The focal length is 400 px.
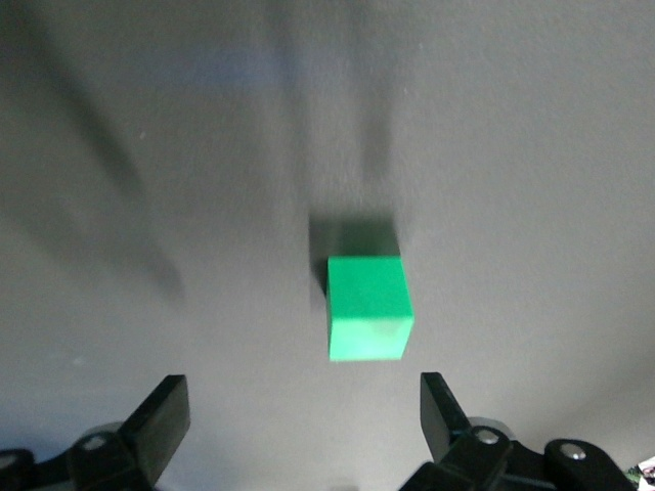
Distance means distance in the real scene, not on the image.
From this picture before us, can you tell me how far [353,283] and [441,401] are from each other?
68 millimetres

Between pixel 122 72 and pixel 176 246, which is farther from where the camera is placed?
pixel 176 246

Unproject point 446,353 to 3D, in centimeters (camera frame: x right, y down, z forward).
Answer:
(7.7, 6.9, 26.4)

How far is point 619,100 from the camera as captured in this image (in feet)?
0.453

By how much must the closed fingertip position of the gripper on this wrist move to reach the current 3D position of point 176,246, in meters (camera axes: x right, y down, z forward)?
(-0.059, -0.064, 0.013)

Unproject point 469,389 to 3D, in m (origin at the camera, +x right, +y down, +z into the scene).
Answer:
(0.108, 0.109, 0.308)

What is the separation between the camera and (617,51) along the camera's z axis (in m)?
0.126

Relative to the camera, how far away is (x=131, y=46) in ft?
0.384

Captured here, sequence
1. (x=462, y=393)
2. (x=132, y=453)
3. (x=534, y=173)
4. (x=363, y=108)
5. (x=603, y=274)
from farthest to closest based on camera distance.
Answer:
1. (x=462, y=393)
2. (x=603, y=274)
3. (x=534, y=173)
4. (x=363, y=108)
5. (x=132, y=453)

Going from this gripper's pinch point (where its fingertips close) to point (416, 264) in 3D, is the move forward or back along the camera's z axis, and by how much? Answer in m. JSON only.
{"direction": "forward", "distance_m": 0.032}

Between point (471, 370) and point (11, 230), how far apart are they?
281 millimetres

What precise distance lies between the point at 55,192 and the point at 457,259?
0.177 m

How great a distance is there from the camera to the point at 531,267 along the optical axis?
20.3cm

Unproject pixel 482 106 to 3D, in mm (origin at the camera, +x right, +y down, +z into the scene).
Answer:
(53, -50, 137)

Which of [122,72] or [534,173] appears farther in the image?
[534,173]

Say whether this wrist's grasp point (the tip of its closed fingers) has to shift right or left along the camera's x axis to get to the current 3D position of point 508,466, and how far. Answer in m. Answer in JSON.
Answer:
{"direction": "right", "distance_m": 0.054}

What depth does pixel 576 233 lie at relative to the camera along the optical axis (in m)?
0.187

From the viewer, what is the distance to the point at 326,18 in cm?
11.4

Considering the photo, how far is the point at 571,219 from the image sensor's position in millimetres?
180

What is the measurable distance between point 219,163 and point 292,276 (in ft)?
0.234

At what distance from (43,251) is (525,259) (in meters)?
0.227

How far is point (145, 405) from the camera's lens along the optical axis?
0.416 feet

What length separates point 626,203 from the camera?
174 millimetres

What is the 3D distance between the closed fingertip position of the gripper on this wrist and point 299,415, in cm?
18.0

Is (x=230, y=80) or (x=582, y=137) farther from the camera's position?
(x=582, y=137)

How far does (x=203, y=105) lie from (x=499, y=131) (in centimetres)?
10.5

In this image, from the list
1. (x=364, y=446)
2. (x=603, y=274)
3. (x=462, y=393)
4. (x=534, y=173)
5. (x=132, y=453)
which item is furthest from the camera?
(x=364, y=446)
